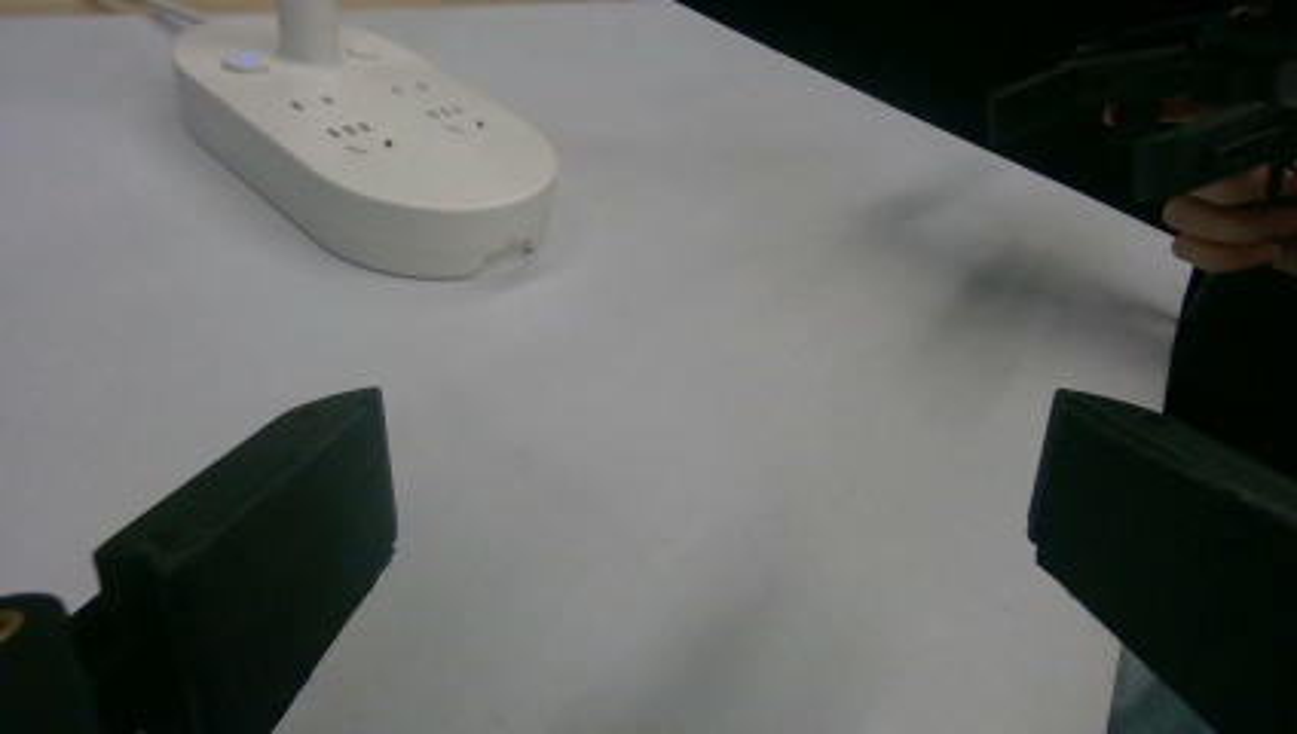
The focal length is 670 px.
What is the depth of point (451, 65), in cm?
38.7
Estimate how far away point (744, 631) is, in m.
0.171
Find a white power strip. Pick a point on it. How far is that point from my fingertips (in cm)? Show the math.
Where the fingertips would meet: pixel (705, 411), depth ≈ 11.4 cm
White power strip: pixel (393, 160), depth ≈ 23.8 cm
Ahead = object depth − fingertip depth = 23.8 − 11.4 = 12.4 cm
Right of the fingertips ≈ -10.1 cm
Down from the fingertips ≈ -8.2 cm
Distance = √(ahead² + right² + down²) = √(12.4² + (-10.1)² + (-8.2)²) = 18.0 cm
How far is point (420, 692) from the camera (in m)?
0.142
